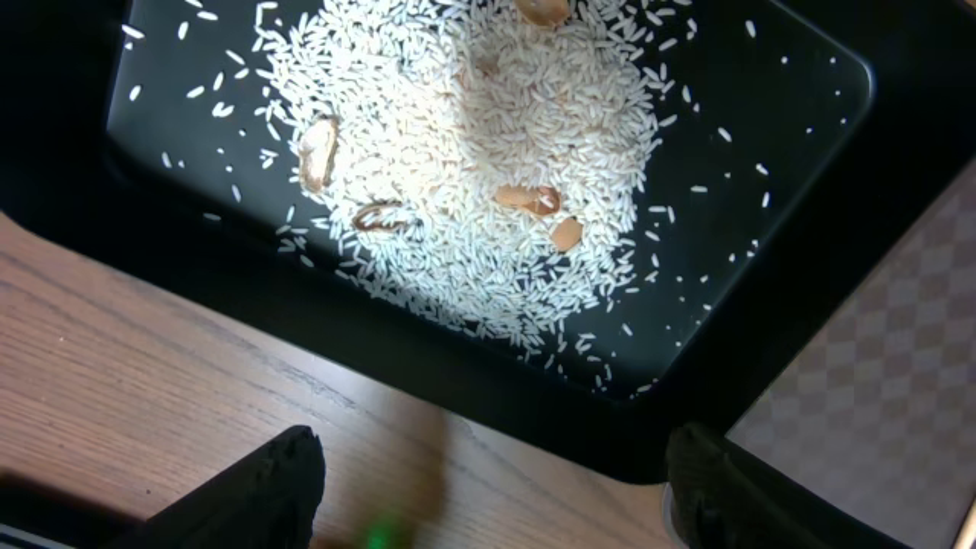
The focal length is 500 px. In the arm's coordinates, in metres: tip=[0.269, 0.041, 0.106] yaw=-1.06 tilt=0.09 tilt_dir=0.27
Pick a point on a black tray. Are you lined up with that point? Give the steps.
Black tray: at (89, 191)
Spot straight below the gripper: (484, 256)
Gap right in the image ≈ -0.145 m
Gap up in the image ≈ 0.027 m
Image right, in the arm's axes = (cos(yaw), sin(yaw)) = (cos(-1.06), sin(-1.06)) = (0.489, -0.872)
Image up, in the arm's axes = (-sin(yaw), cos(yaw)) = (0.872, 0.489)
Move = gap right · image right + gap up · image up = -0.145 · (0.489, -0.872) + 0.027 · (0.872, 0.489) = (-0.047, 0.140) m
Goal = tip + move = (0.269, 0.041) + (-0.047, 0.140) = (0.222, 0.181) m
Length of the move = √((-0.047)² + 0.140²) = 0.148 m
Lined up (within 0.02 m)? 0.148 ≥ 0.02, so no
